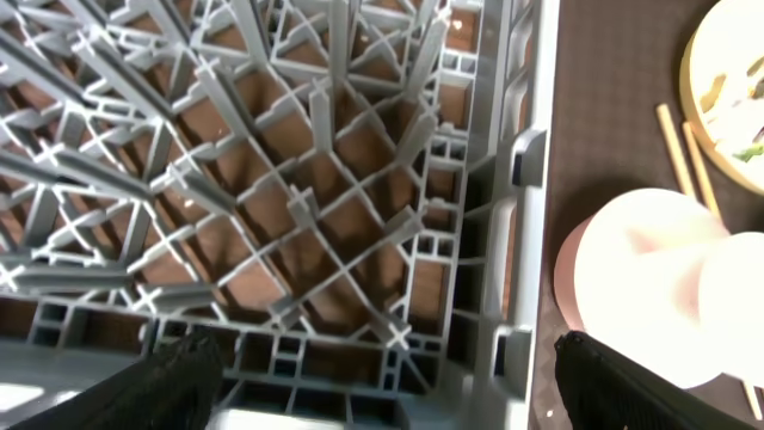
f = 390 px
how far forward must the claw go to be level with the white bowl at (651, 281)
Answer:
Estimated 109 mm.
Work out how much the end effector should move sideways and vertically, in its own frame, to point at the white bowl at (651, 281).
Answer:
It's 151 mm right and 57 mm down.
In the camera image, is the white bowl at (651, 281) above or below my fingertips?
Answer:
The white bowl at (651, 281) appears above the fingertips in the camera image.
